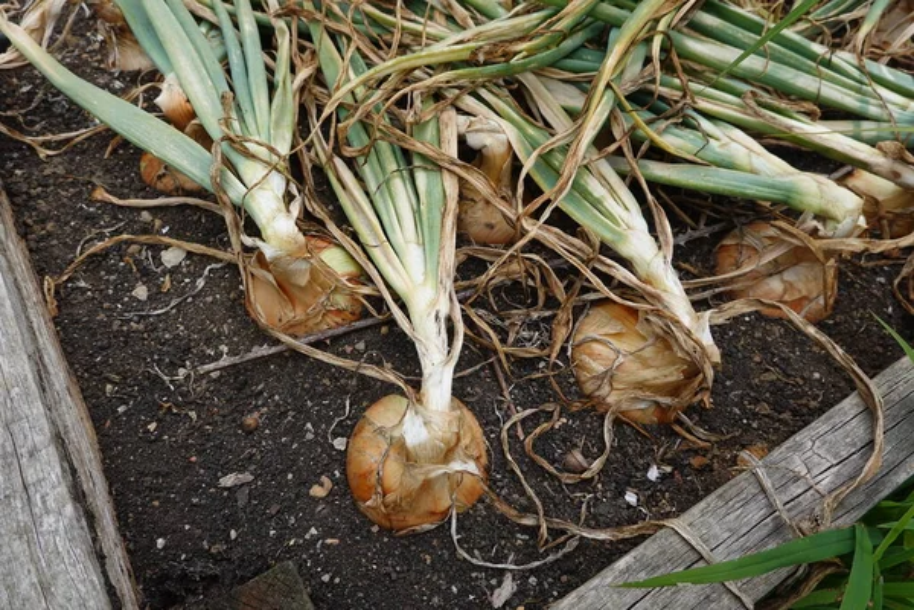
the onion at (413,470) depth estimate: 77.7 cm
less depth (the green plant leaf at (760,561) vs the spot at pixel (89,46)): The green plant leaf at (760,561)
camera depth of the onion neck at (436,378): 80.8 cm
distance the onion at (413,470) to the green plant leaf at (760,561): 20.9 cm
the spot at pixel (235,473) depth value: 82.9 cm
